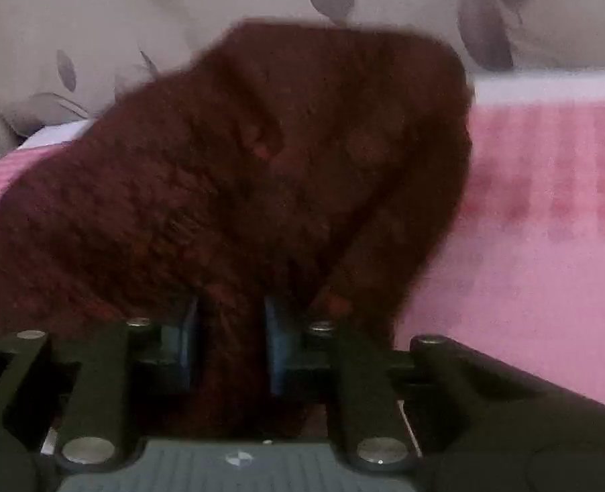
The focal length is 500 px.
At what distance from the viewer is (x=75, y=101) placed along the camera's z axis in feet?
2.445

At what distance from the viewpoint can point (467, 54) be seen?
400mm

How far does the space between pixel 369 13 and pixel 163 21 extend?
0.261 meters

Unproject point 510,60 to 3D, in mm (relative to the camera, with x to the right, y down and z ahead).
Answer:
(178, -149, 374)

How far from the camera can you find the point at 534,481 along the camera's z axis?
0.057m

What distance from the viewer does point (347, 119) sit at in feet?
0.613

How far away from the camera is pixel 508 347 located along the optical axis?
171 mm

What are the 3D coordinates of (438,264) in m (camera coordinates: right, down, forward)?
(0.063, 0.009, 0.225)

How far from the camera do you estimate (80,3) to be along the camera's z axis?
593mm

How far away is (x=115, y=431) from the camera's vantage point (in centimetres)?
6.1

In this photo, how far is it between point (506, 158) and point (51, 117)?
0.783 m

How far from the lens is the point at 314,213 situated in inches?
6.50

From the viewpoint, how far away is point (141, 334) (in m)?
0.095

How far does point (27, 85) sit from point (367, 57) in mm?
776

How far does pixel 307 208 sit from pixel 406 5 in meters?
0.322

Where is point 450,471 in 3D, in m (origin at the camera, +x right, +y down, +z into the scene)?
(0.020, 0.029, 0.059)

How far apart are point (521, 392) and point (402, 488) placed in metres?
0.041

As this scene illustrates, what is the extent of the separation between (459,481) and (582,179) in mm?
234
